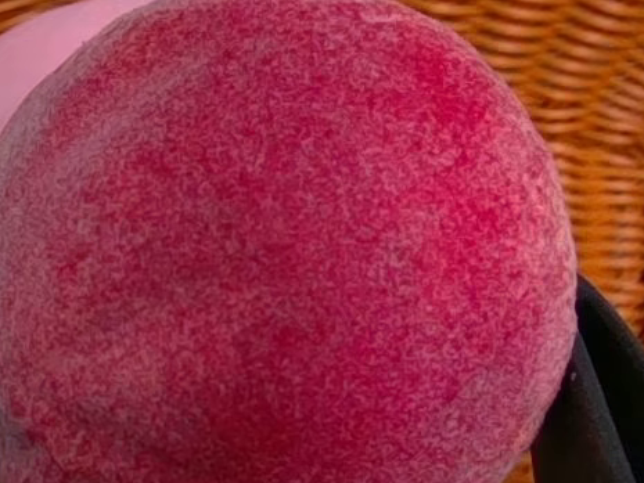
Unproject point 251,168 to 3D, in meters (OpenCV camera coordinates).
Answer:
(-0.007, -0.007, 0.087)

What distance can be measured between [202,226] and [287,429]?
0.068 feet

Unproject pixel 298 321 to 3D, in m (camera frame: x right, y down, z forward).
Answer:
(-0.002, 0.007, 0.084)

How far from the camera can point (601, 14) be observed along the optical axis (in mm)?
286

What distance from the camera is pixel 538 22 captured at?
11.40 inches

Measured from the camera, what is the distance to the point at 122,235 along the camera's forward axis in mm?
85

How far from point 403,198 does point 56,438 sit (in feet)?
0.13

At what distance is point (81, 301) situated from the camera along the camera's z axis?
0.278 feet

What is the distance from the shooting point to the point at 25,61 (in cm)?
20.1

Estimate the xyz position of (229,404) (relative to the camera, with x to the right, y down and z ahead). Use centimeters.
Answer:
(-0.9, 1.5, 8.3)

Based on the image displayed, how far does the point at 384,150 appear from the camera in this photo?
0.09 m

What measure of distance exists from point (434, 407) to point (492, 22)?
222 millimetres

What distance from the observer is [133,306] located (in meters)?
0.08

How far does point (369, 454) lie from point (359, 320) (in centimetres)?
1.3

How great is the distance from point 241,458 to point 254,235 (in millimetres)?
21

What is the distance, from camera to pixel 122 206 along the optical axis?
0.09 metres

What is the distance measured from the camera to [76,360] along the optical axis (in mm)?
84
